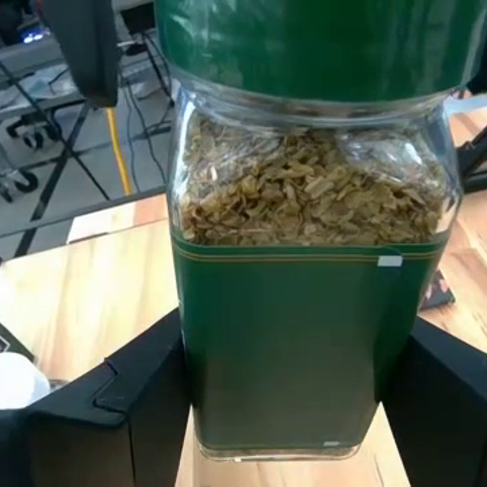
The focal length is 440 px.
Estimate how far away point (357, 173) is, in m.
0.062
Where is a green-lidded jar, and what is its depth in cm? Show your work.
Location: (317, 194)
Edge pixels: (172, 229), (449, 229)
Apparent size = 449 − 172 = 277 px
Real size ≈ 4.3 cm
Depth = focal length × real size ÷ apparent size = 440 × 4.3 ÷ 277 = 6.8 cm
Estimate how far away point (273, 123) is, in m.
0.063
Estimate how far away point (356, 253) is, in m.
0.068
